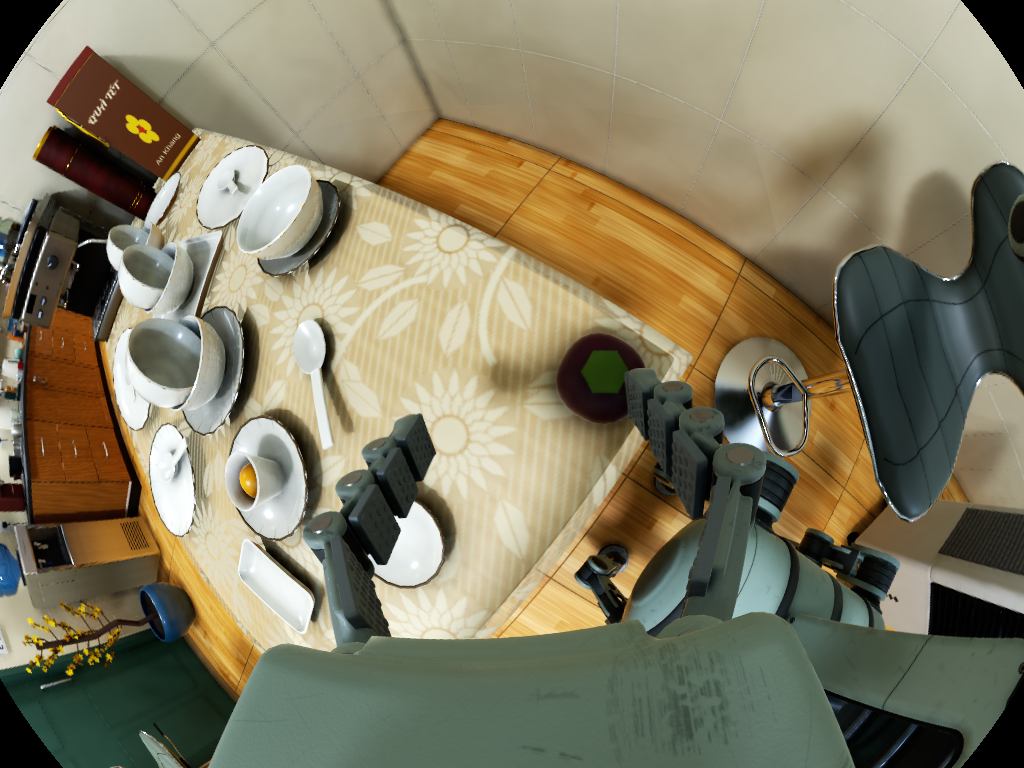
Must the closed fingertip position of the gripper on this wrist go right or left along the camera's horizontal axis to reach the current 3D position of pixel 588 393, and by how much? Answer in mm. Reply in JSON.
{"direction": "right", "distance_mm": 40}

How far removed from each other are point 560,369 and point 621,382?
0.133ft

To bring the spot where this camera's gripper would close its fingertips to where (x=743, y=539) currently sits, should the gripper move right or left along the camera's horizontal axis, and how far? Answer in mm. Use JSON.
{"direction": "right", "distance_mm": 45}

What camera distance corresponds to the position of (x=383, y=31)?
2.335 feet

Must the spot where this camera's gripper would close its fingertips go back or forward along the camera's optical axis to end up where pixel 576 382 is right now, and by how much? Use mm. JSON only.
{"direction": "forward", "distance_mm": 62}

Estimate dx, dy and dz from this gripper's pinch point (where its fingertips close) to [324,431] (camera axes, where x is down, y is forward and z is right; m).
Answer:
(0.020, 0.107, -0.155)

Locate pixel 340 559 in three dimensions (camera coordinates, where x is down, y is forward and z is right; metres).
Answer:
(0.045, 0.077, -0.044)

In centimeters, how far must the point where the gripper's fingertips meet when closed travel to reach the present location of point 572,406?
7.8

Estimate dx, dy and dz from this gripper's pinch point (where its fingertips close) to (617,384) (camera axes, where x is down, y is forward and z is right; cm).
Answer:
(-1.8, 5.2, 5.6)

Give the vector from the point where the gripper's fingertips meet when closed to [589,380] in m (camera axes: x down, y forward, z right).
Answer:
(-0.020, 0.055, 0.039)

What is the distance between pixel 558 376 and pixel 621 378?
0.041 m

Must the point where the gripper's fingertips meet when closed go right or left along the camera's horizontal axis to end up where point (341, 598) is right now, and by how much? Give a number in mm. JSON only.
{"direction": "left", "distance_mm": 45}

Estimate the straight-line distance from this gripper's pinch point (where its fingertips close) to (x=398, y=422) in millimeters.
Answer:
56

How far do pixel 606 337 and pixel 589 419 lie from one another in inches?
2.07

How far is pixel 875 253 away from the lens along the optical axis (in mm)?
309

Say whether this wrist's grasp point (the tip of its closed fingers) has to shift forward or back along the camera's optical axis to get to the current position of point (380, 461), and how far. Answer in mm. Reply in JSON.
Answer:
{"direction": "back", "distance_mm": 26}

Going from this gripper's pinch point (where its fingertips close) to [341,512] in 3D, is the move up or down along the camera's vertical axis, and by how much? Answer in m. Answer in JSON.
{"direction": "down", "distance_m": 0.023}

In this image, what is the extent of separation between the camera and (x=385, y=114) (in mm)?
1003

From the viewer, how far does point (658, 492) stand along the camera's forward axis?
914 millimetres

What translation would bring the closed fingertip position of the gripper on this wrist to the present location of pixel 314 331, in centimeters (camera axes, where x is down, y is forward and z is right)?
(-6.6, 14.4, -18.9)
